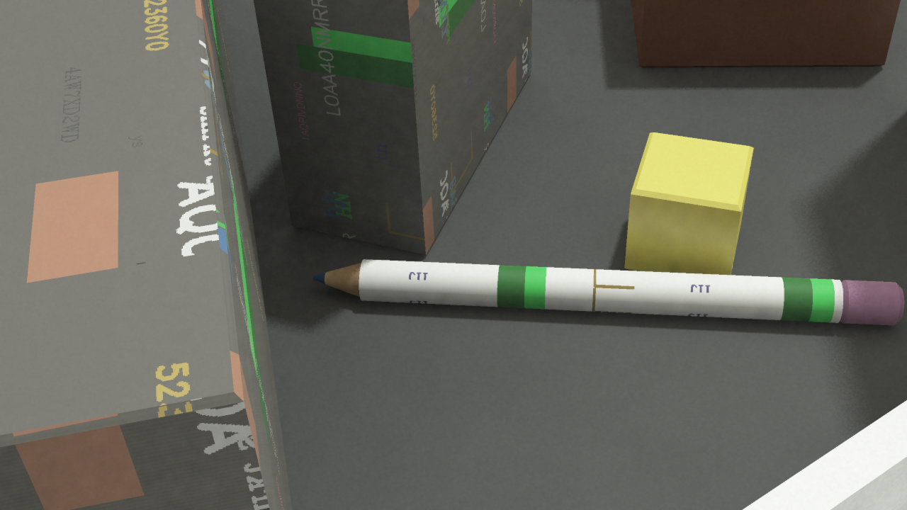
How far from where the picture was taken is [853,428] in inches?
7.81

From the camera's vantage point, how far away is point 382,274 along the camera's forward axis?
221mm

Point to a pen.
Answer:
(622, 291)

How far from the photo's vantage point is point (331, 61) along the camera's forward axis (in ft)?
0.69

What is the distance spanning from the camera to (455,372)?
21.2cm

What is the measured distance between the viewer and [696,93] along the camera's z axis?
277 mm

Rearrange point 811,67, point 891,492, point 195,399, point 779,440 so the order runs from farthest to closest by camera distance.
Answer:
point 811,67 → point 779,440 → point 891,492 → point 195,399

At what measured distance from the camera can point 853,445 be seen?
0.17 m

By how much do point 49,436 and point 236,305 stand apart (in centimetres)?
2.6

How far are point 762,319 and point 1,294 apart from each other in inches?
5.55

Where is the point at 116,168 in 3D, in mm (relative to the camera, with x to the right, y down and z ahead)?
(-42, -11, 144)

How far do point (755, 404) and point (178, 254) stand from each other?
0.12m

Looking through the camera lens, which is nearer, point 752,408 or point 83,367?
point 83,367

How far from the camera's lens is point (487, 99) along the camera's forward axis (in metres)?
0.25

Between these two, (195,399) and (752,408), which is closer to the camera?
(195,399)

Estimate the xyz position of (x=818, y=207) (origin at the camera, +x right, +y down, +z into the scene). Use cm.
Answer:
(7.7, -1.0, 24.3)

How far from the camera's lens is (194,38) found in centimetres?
16.7
